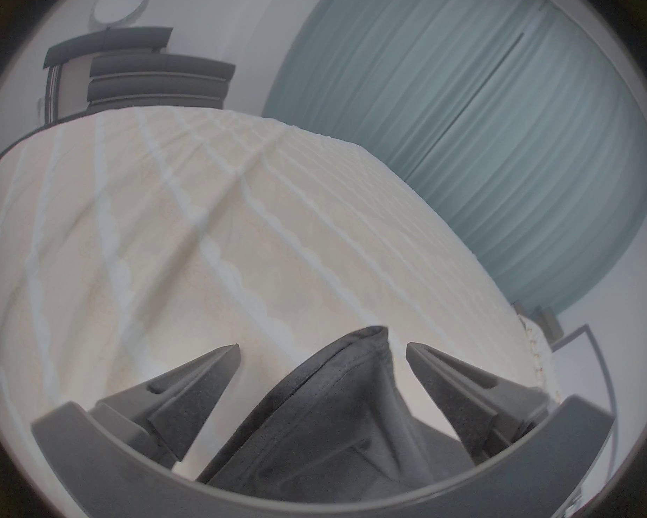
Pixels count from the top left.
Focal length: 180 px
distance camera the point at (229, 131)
It's about 27.6 centimetres away.
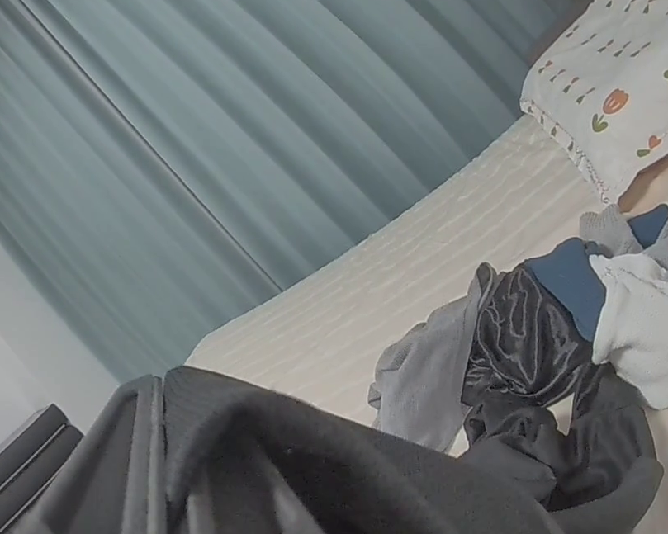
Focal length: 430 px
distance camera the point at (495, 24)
It's about 133.1 centimetres away.
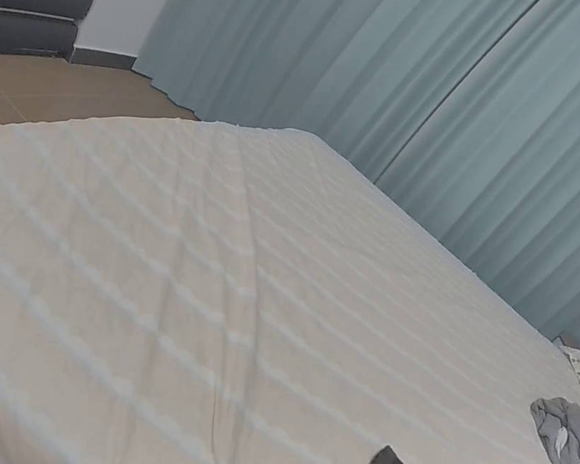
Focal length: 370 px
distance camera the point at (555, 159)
It's about 142.5 centimetres away.
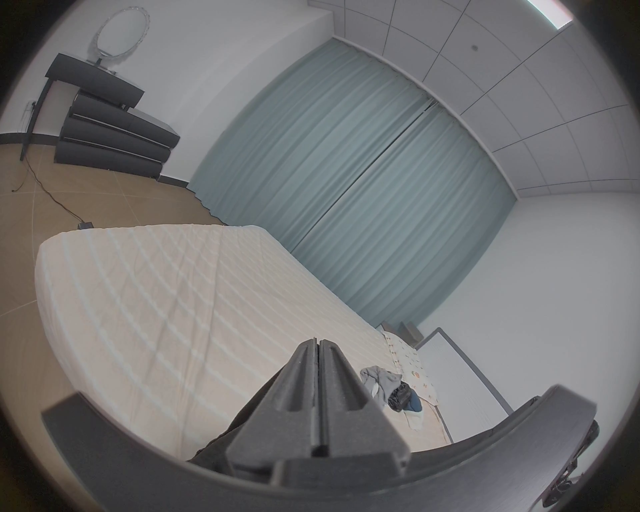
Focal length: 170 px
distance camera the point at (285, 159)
It's about 165.5 centimetres away.
